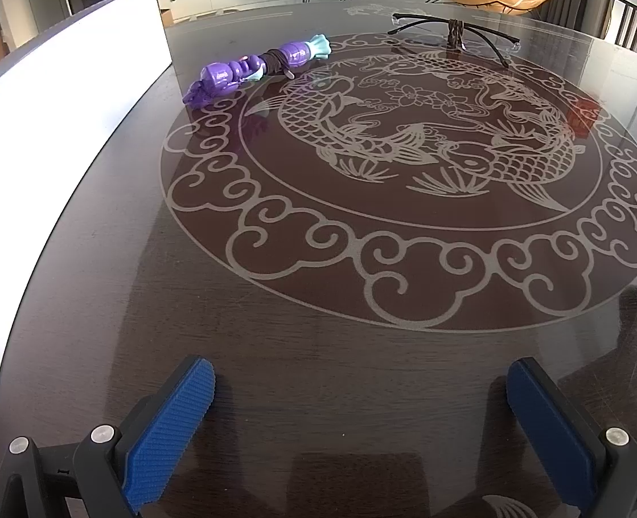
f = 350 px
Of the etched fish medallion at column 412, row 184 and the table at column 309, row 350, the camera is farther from the etched fish medallion.
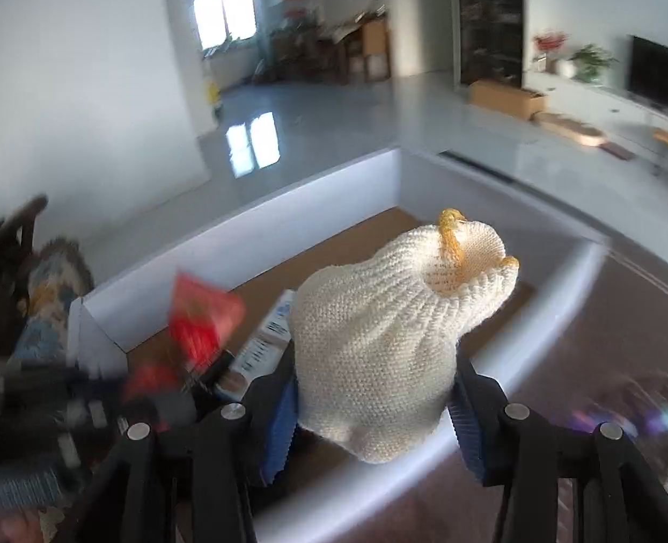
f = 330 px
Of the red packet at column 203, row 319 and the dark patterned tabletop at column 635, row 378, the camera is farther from the dark patterned tabletop.
